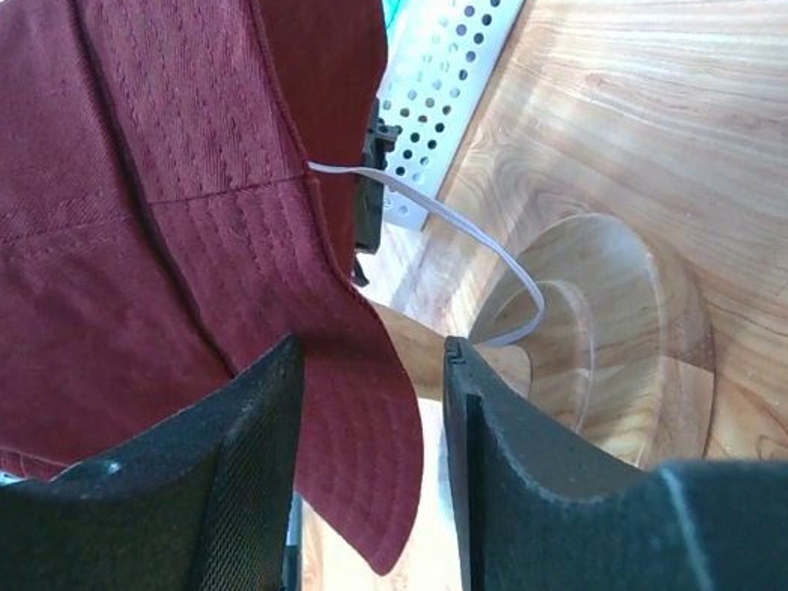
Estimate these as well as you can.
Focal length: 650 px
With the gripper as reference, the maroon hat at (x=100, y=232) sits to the left.
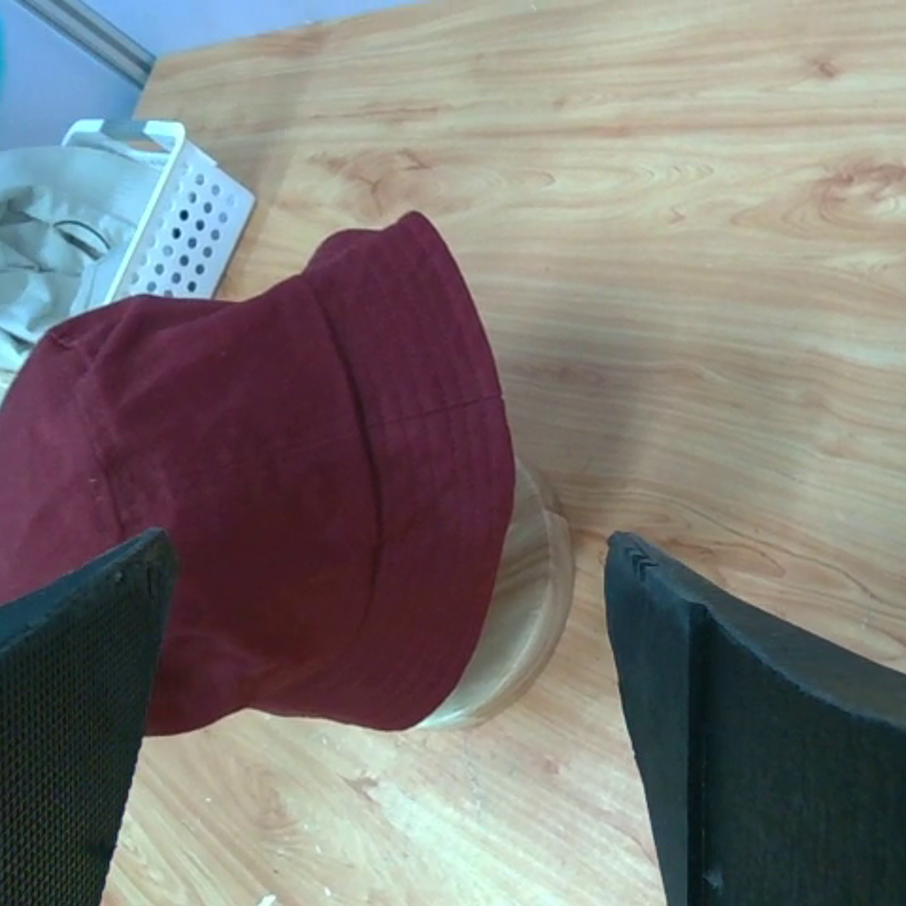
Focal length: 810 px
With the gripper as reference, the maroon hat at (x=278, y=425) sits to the left.
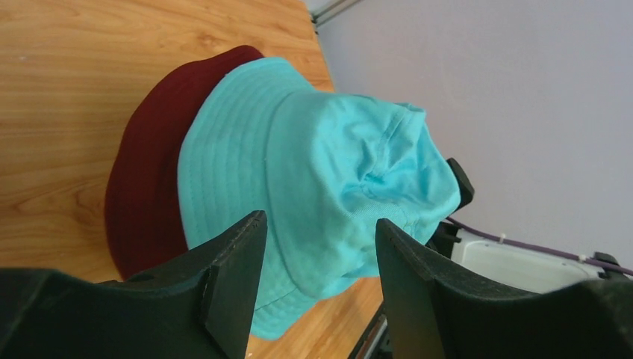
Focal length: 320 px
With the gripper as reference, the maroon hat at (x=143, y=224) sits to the left.
